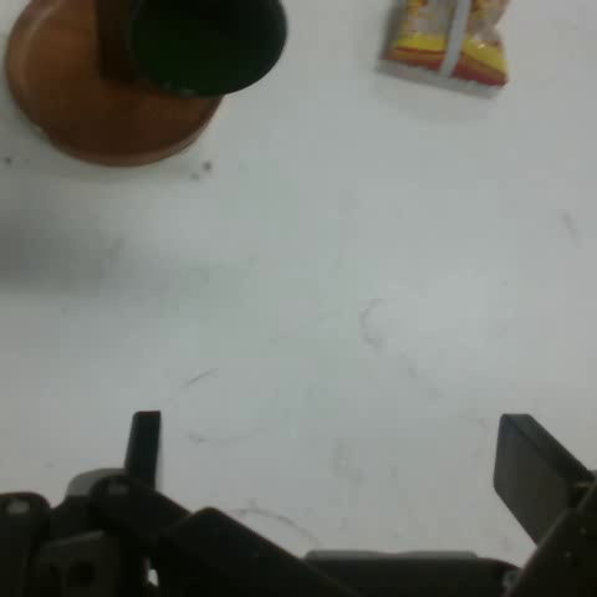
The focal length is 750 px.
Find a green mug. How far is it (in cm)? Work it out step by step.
Location: (200, 42)
Edge pixels: (131, 48), (284, 48)
Size in the image = 284 − 131 = 153 px
Physical size ≈ 8.6 cm
Distance from the camera = focal length × physical size / size in the image = 750 × 8.6 / 153 = 42.2 cm
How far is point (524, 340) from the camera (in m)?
0.476
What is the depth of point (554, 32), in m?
0.554
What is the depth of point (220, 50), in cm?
42.3
